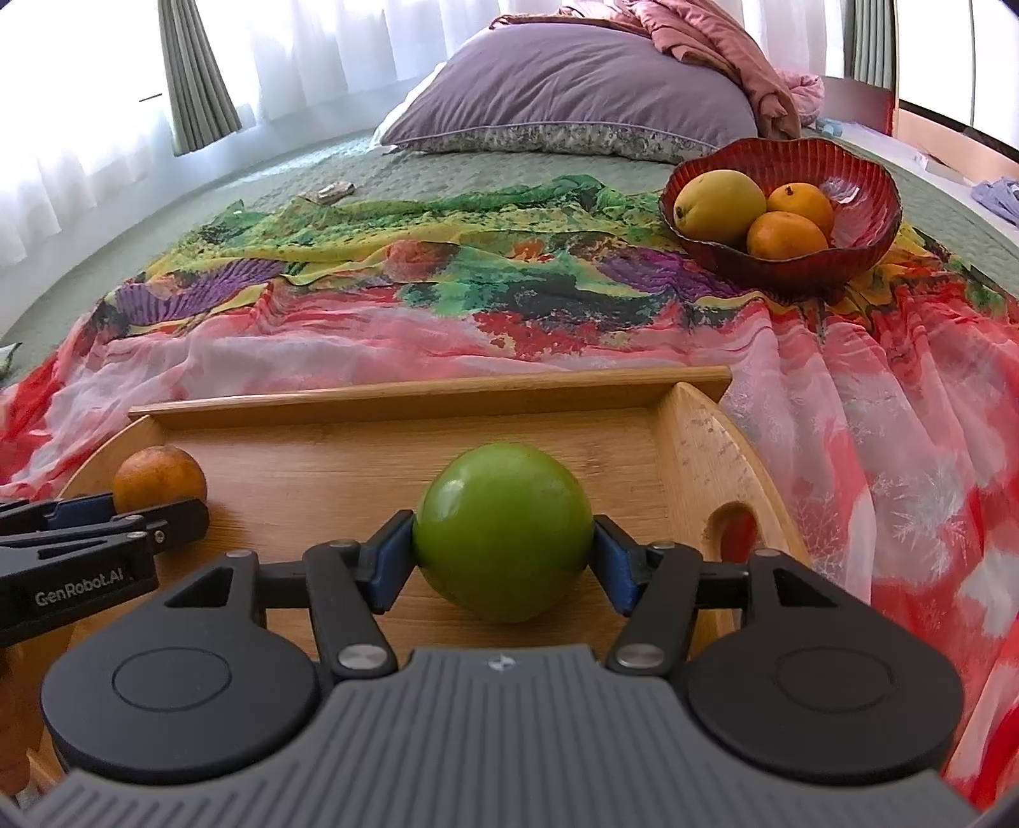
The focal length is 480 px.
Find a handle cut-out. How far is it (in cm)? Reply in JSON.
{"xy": [724, 523], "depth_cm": 15.9}
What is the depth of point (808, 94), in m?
0.784
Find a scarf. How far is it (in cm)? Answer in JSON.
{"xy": [446, 330], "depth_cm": 30.6}
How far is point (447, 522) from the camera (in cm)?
11.5
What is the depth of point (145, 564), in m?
0.116
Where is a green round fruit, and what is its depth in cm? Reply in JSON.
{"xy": [503, 528], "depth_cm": 11.1}
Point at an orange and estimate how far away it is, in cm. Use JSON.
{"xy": [160, 475], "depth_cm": 16.9}
